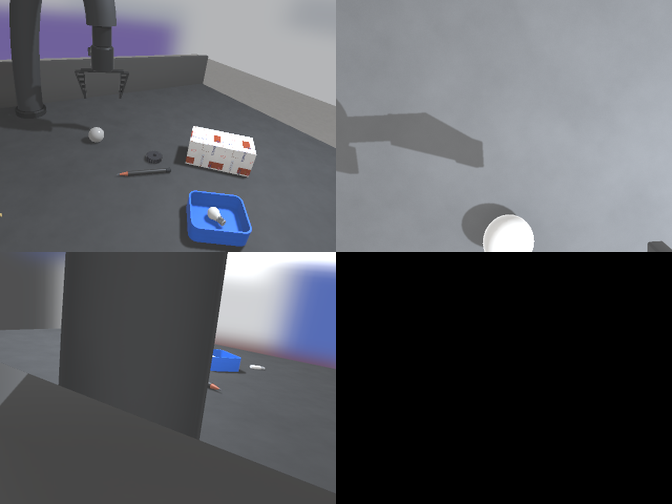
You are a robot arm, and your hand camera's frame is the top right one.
If I drew a straight line from the surface at 369,233 to the ball near 509,241, how long would it be? Say it as you would aloud. -> one hundred thirty-three millimetres
If I drew a straight line from the surface at 372,36 to the surface at 420,227, how long would it be? Say it as you would aloud. -> one hundred sixty-seven millimetres
If I drew a straight line from the surface at 441,137 to the surface at 484,63, how long would it be? Say it as you would aloud. -> seventy-three millimetres
If I drew a straight line from the surface at 668,86 to the surface at 416,132, how long would it be? Say it as you would aloud. -> two hundred twenty-five millimetres
Checking: how far is the ball near 509,241 from my camera right now? Say it as you would aloud. -> one hundred eighty millimetres
How far is the surface at 416,132 from me, looking through this camera? Say it as you would aloud. -> two hundred twenty millimetres
